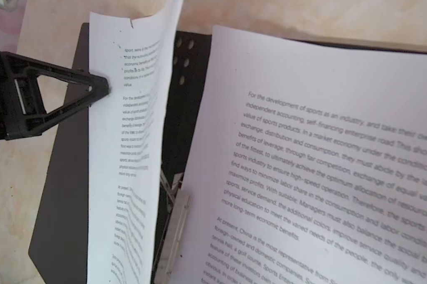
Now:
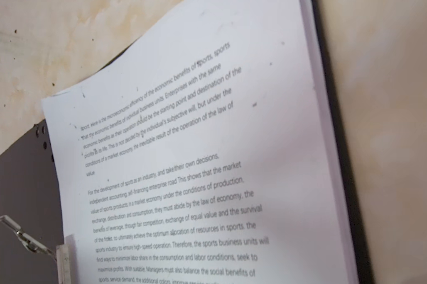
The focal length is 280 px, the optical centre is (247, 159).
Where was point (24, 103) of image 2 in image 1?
out of view
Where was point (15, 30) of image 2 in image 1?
out of view
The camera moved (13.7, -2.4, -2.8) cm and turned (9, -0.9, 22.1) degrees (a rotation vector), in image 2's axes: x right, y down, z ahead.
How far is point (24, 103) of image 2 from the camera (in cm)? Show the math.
Match in image 1: out of view, so can't triangulate
Depth by eye ≈ 32.0 cm
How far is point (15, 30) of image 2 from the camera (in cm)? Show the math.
Match in image 1: out of view, so can't triangulate
Depth by eye ≈ 34.4 cm
